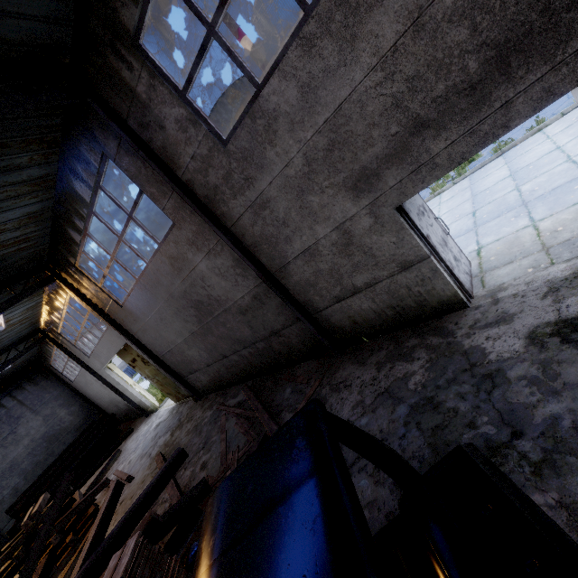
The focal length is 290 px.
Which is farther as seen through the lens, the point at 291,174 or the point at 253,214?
the point at 253,214

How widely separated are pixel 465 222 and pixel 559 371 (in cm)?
530

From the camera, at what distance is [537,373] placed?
338 centimetres

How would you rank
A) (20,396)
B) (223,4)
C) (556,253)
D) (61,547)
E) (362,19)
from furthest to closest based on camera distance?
(20,396), (61,547), (556,253), (223,4), (362,19)

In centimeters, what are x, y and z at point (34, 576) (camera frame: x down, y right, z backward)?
(608, -537, -611)

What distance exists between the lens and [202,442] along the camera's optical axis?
886 centimetres

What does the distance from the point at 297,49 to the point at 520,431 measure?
5.25m

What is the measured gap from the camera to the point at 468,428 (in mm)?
3480

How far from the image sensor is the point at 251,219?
5.74 m

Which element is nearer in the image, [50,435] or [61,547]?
[61,547]

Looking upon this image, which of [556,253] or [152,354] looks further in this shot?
[152,354]

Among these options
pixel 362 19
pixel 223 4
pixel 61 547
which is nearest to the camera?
pixel 362 19

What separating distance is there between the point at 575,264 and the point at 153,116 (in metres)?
7.20

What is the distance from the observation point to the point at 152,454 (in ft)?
37.8

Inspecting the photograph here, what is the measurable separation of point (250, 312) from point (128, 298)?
197 inches

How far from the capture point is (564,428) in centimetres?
283

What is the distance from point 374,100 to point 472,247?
4304mm

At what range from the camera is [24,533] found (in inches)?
361

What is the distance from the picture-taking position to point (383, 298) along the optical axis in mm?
5590

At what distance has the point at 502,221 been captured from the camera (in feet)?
20.9

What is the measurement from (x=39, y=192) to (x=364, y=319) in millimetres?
8764

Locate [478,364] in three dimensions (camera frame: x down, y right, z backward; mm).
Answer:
(1052, 2639, -4031)

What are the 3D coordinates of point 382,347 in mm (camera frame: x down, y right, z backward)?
(1192, 1913, -5914)
